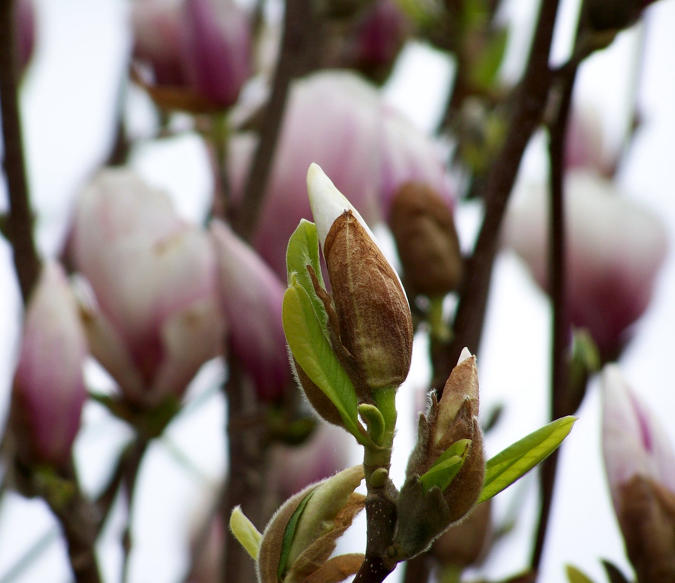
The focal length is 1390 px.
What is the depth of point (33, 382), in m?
0.401
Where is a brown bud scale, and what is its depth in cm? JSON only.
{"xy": [368, 303], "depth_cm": 28.1}
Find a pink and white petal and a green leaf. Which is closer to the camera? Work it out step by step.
Pink and white petal: pixel (51, 368), depth ≈ 40.2 cm
Green leaf: pixel (318, 356), depth ≈ 28.3 cm
Comparison: 28.3 < 40.2
Answer: green leaf
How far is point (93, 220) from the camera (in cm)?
44.9
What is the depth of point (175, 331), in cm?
42.9
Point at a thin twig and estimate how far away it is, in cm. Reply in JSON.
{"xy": [557, 299], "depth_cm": 40.9}
